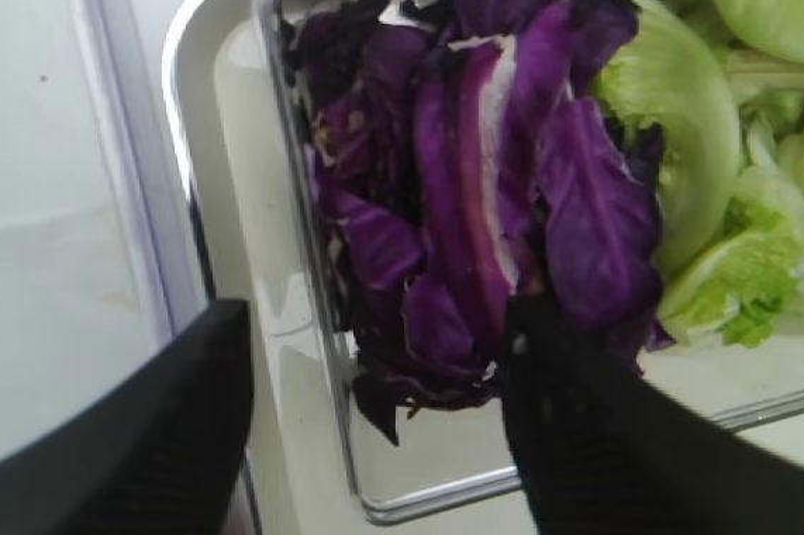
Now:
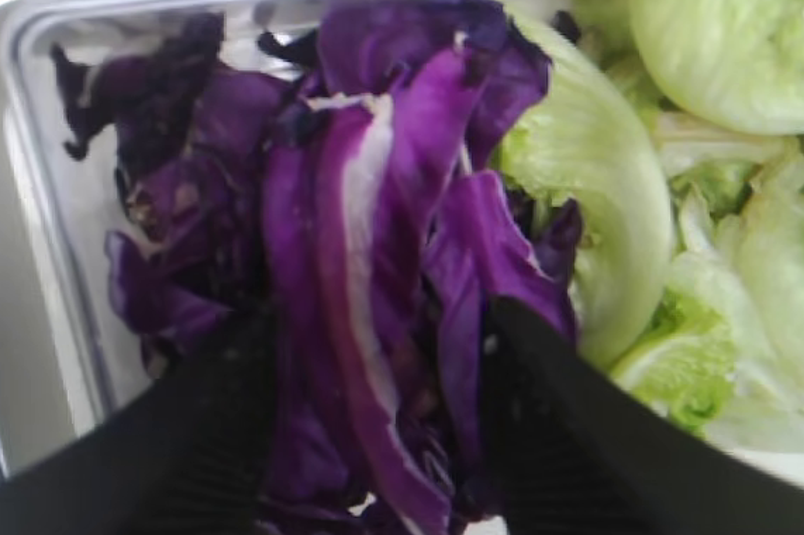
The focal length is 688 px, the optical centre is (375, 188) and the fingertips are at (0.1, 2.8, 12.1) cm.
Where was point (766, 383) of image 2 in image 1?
out of view
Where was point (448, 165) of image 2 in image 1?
[558, 90]
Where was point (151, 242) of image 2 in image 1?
[329, 156]
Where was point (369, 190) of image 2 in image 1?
[499, 106]
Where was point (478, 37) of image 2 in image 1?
out of view
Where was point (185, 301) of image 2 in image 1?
[352, 202]
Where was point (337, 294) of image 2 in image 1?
[474, 187]
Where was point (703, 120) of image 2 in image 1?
[765, 54]
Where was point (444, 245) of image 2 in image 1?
[551, 158]
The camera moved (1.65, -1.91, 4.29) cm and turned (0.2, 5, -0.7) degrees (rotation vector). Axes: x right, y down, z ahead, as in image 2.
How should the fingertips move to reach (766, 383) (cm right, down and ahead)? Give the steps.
Match in image 1: out of view, so can't triangulate
Estimated depth ≈ 17.3 cm
Right of the camera ≈ 9.7 cm
Down from the camera ≈ 4.8 cm
From the fingertips = (right, down, depth) − fingertips = (9.7, 4.8, 17.3) − (0.1, 2.8, 12.1) = (9.6, 2.0, 5.2) cm
Between the fingers? no
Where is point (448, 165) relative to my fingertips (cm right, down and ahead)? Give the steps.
Match in image 1: (558, 90)
Lens distortion: small
Corrected for the turn = (558, 90) rotated by (-0.2, -5, 0.7) degrees = (496, 96)
Parallax in y = 96 − 165 = -69 px
Pixels from centre = 96 − 188 = -92 px
Depth = (focal length × move down − pixels from centre × move ahead) / parallax = (688 × (-1.91) − (-92) × 4.29) / (-69) = (-1314.08 − (-394.68)) / (-69) = -919.4 / (-69) = 13.3 cm
Right of the camera = (x − centre x) × depth / focal length = (448 − 375) × 13.3 / 688 = 1.4 cm
Down from the camera = (y − centre y) × depth / focal length = (165 − 188) × 13.3 / 688 = -0.4 cm
From the fingertips = (right, down, depth) − fingertips = (1.4, -0.4, 13.3) − (0.1, 2.8, 12.1) = (1.3, -3.2, 1.2) cm
Between the fingers? no
